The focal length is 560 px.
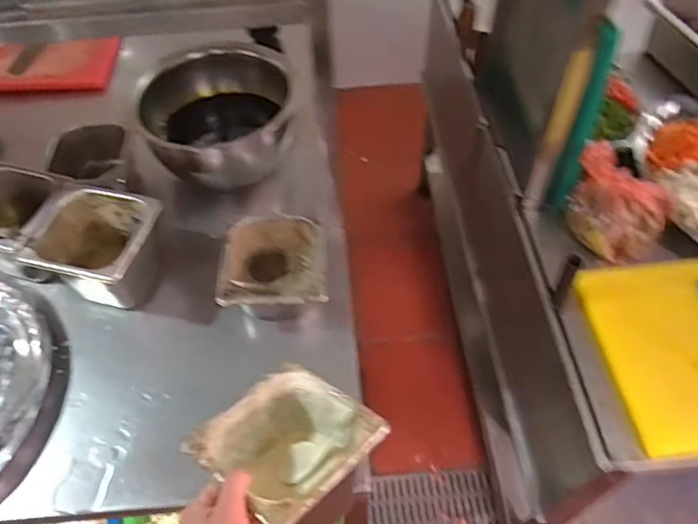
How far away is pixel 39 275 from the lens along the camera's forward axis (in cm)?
100.0

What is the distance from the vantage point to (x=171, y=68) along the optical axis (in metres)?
1.070

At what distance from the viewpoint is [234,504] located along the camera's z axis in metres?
0.537

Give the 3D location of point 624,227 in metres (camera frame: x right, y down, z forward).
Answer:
(0.449, -0.056, 0.927)

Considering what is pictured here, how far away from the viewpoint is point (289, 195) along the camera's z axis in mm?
1157

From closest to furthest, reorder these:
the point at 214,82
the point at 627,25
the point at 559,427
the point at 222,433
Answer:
the point at 222,433, the point at 559,427, the point at 214,82, the point at 627,25

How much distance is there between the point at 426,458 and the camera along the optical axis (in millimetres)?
1585

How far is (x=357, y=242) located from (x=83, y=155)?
137.0 centimetres

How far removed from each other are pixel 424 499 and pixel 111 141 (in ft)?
3.819

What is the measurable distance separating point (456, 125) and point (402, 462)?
93.0cm

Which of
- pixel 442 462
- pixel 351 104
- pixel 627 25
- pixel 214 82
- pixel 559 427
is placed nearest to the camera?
pixel 559 427

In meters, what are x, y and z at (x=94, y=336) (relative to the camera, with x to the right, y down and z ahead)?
(-0.412, 0.121, 0.907)

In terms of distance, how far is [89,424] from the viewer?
83.3cm

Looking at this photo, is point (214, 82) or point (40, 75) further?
point (40, 75)

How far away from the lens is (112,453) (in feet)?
2.626

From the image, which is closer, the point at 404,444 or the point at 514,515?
the point at 514,515

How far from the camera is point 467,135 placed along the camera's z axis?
131.8 cm

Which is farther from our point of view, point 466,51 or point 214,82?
point 466,51

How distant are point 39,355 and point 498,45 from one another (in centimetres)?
101.1

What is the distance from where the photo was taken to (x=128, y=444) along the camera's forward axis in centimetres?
81.1

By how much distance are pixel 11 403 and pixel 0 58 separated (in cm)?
89.9

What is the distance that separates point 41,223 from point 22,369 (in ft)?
0.752

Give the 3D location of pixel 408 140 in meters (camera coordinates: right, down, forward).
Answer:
(0.222, -0.453, 2.102)
